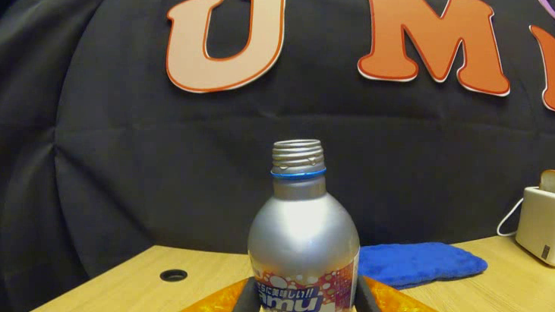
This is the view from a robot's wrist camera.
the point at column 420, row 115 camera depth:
0.392 m
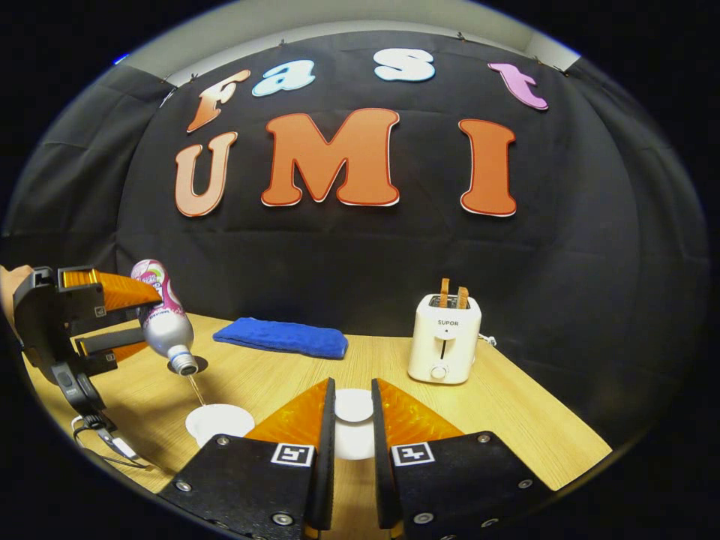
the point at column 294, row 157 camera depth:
0.589 m
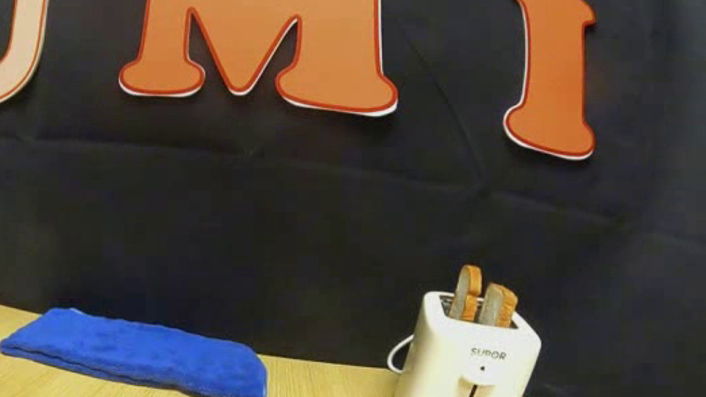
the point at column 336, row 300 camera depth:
0.615 m
